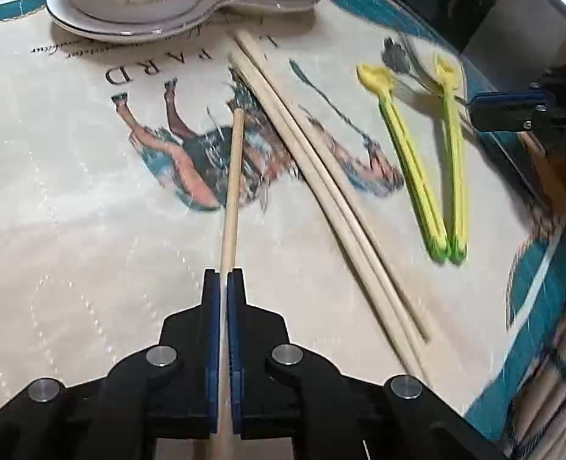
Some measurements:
Which one is deeper in the image, the point at (57,171) or the point at (500,322)?
The point at (500,322).
Which one is deeper in the image, the point at (316,98) or the tabletop at (11,219)?
The point at (316,98).
Which one is deeper in the image, the point at (261,7) or the point at (512,381)?
The point at (261,7).
Which one is deeper in the image, the point at (359,46) or the point at (121,301)?
The point at (359,46).
